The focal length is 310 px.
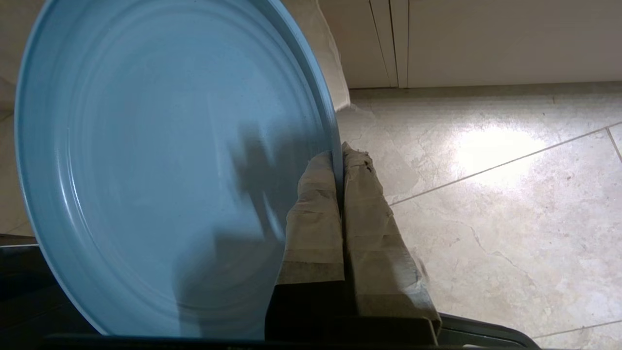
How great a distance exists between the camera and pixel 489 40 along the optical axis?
13.30 inches

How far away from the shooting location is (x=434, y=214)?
0.63 meters

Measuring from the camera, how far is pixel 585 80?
488mm

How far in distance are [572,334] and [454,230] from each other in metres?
0.28

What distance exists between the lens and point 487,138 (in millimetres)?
585

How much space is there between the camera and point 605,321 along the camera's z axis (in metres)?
0.55

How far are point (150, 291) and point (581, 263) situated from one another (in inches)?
27.44

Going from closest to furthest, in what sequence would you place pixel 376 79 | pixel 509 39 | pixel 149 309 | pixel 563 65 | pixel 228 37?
1. pixel 228 37
2. pixel 149 309
3. pixel 509 39
4. pixel 563 65
5. pixel 376 79

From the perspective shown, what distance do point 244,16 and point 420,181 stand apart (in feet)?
1.84

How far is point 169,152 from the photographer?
17.6 cm

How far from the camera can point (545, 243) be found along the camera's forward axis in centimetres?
57.1

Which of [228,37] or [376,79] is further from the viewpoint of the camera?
[376,79]

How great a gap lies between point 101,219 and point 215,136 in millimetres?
95

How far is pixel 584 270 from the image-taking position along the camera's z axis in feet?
1.82

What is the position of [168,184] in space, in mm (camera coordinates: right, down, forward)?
(-84, 4, 180)

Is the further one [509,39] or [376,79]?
[376,79]

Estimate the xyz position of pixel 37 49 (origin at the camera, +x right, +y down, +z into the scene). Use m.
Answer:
(-0.136, -0.063, 0.151)

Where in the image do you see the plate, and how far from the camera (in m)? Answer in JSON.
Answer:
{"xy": [161, 165], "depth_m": 0.179}
